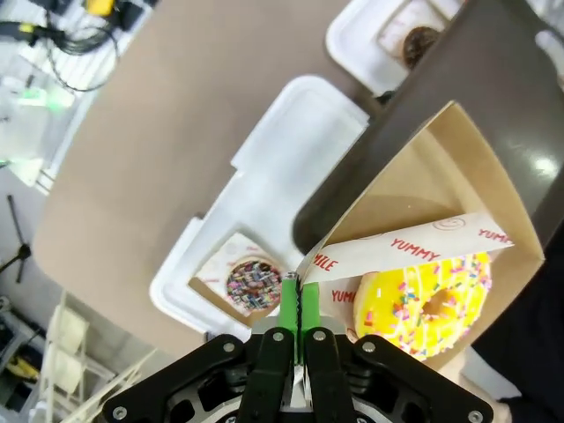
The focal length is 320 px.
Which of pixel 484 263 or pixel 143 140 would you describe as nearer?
pixel 484 263

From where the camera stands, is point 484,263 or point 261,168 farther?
point 261,168

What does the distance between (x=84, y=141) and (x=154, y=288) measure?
27.5cm

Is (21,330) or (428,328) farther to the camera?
(21,330)

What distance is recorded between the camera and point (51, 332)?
51.84 inches

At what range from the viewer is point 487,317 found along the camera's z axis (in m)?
0.176

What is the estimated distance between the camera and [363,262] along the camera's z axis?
0.459 ft

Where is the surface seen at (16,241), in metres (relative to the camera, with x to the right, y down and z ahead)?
(-1.484, 0.133, 1.333)

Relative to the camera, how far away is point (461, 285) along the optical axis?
0.513 ft

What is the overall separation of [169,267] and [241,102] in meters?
0.285

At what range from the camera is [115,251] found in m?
0.505

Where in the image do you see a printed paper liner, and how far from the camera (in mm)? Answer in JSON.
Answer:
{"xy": [401, 251], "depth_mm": 142}

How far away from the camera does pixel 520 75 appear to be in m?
0.257

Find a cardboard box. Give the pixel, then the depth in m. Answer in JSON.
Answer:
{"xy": [445, 181], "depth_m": 0.165}

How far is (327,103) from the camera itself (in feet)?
1.502

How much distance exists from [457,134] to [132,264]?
525 millimetres

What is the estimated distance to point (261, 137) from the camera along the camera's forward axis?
453 millimetres

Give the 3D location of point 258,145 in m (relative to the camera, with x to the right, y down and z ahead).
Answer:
(-0.036, -0.108, 0.472)

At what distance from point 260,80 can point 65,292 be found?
153.9 centimetres

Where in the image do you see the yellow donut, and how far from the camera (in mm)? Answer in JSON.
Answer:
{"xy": [429, 304], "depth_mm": 157}
